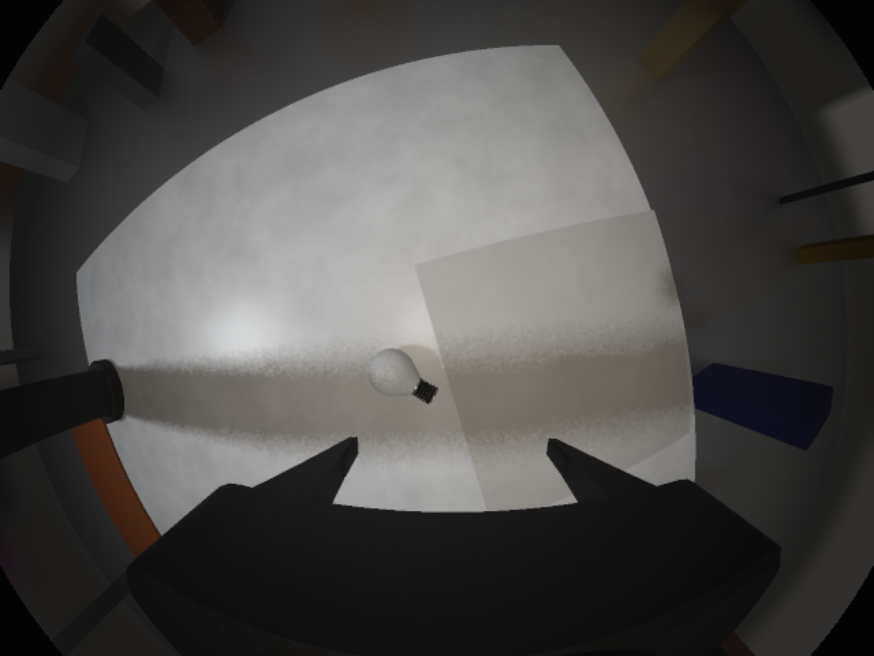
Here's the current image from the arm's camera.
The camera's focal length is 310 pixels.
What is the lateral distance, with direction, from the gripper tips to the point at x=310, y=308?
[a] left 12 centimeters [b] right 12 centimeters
[a] left 12 centimeters
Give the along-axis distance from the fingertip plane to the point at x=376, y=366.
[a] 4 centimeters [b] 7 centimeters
[b] 7 centimeters
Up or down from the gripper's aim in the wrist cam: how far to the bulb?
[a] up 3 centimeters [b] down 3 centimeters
[a] up 3 centimeters
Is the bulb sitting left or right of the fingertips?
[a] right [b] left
[b] left
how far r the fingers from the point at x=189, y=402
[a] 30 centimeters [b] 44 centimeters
[a] 30 centimeters
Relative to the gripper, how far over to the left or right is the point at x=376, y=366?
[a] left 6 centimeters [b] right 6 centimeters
[a] left 6 centimeters
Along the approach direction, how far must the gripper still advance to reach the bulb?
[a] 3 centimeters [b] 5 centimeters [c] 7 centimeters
[c] 7 centimeters
